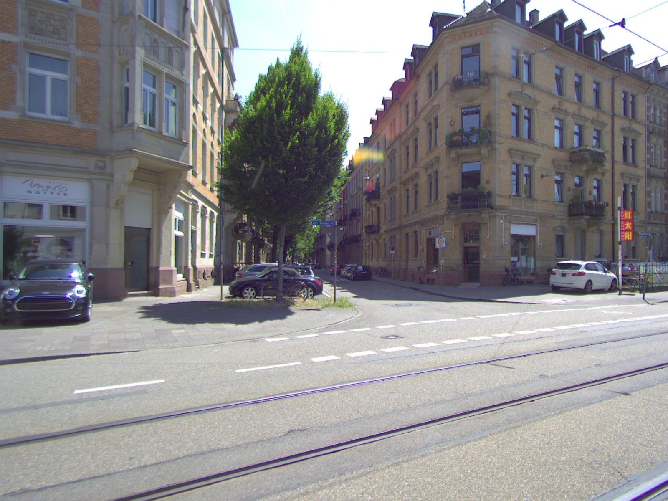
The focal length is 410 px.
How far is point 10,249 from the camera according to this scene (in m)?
16.6

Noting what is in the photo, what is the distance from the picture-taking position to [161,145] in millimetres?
15719

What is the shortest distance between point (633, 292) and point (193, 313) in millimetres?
17725

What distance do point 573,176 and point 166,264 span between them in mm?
28043

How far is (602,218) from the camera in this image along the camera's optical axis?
30524 mm

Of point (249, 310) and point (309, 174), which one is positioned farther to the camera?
point (309, 174)

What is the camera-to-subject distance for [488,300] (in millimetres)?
13914

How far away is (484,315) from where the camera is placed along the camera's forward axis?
10.3 m

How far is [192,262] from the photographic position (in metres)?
22.5

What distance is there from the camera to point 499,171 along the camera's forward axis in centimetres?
2476

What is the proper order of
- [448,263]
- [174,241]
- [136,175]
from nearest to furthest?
[136,175], [174,241], [448,263]

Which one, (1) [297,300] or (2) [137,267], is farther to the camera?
(2) [137,267]

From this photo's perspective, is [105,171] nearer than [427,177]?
Yes

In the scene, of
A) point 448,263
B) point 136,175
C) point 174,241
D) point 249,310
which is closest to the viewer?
point 249,310

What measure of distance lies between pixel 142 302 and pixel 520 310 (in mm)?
11062

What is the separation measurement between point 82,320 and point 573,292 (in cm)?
1762

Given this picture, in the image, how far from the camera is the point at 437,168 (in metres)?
26.6

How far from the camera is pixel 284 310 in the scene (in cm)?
1151

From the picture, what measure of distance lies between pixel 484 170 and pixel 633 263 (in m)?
9.28

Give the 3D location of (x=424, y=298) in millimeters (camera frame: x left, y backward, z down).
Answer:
(-3362, -15094, 1710)

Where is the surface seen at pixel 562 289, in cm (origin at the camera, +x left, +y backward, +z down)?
(-1064, -1871, 174)

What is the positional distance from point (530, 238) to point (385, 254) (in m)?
16.0

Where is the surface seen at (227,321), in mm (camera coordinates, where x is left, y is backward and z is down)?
(2501, -9787, 1612)
